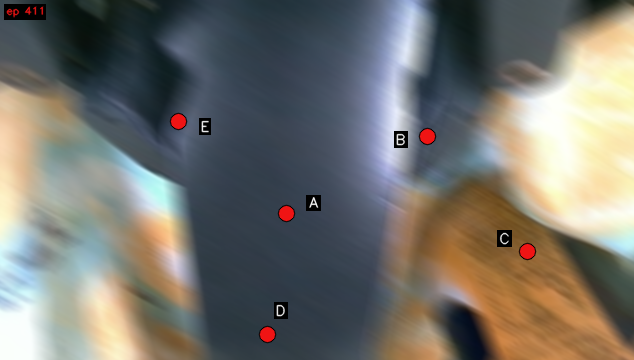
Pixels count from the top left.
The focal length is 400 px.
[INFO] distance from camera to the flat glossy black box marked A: 9.1 cm.
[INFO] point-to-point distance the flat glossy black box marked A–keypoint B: 3.5 cm.
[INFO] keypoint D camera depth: 11.4 cm.
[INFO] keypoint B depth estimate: 7.6 cm.
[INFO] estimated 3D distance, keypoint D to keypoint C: 7.5 cm.
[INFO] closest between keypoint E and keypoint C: Keypoint E.
